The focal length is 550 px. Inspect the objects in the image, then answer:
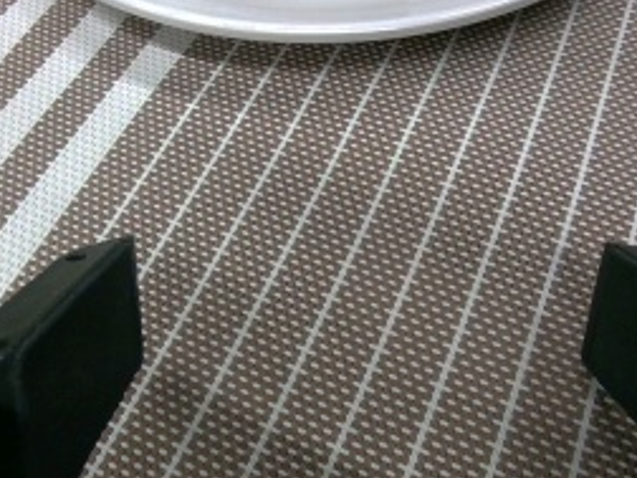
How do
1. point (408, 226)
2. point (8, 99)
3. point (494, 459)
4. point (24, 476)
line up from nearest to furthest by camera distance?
1. point (24, 476)
2. point (494, 459)
3. point (408, 226)
4. point (8, 99)

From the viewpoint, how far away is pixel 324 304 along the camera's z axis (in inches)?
4.36

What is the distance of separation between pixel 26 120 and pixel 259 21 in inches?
2.54

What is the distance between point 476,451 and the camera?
3.81 inches

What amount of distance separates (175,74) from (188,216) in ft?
0.141

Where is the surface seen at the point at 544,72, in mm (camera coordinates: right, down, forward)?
(56, -41, 136)

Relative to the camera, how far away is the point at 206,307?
11.2 cm

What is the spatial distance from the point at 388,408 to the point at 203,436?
3.4cm

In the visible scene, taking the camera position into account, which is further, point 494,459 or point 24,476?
point 494,459

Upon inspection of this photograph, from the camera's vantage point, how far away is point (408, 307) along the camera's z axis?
110 mm

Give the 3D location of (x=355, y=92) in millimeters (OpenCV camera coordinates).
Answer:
(9, -36, 135)

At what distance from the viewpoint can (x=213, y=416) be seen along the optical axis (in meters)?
0.102

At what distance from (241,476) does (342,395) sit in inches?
0.90

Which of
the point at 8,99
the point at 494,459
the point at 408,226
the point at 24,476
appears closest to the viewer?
the point at 24,476

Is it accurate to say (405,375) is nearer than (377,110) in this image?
Yes

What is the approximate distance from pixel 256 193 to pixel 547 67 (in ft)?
0.258

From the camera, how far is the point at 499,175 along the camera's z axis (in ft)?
0.403

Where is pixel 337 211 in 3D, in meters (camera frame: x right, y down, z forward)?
(0.004, -0.006, 0.121)

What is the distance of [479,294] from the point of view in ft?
0.362

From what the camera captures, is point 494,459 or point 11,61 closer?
point 494,459

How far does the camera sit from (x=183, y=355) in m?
0.107

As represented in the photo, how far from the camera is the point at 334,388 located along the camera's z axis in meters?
0.103

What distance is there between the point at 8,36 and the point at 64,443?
12.9cm
